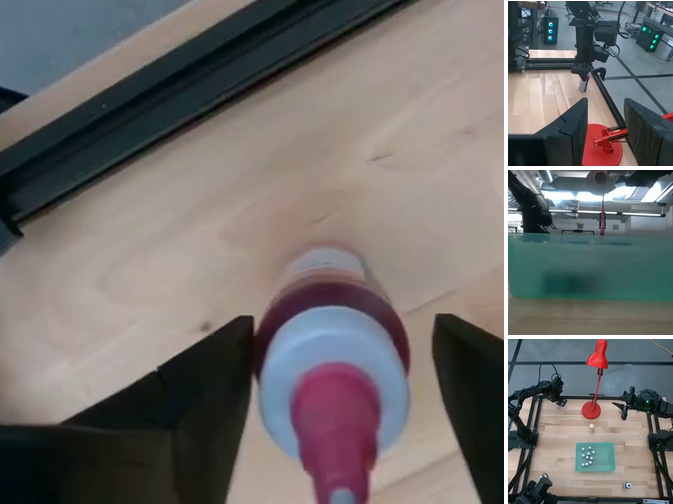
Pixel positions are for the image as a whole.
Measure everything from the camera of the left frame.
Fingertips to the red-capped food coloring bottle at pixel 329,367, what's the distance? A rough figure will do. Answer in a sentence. The gap is 4 centimeters.
